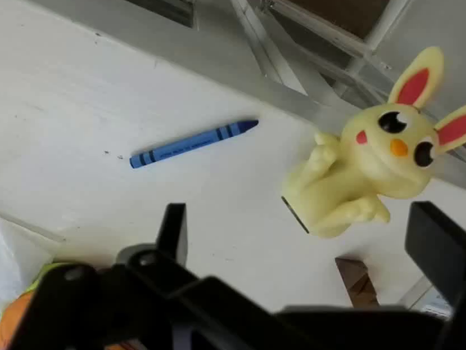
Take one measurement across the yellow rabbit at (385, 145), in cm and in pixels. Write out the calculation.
Actual size ≈ 5.8 cm
Edge pixels: (357, 113), (424, 189)
Apparent size = √((424 - 357)² + (189 - 113)²) = 101 px
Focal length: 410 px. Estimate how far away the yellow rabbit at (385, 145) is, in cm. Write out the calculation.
Distance = focal length × actual size / apparent size = 410 × 5.8 / 101 = 23.5 cm
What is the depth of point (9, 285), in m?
0.30
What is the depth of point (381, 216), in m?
0.24
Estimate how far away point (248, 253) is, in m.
0.33
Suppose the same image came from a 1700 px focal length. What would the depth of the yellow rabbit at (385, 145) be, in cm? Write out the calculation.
Distance = focal length × actual size / apparent size = 1700 × 5.8 / 101 = 97.6 cm
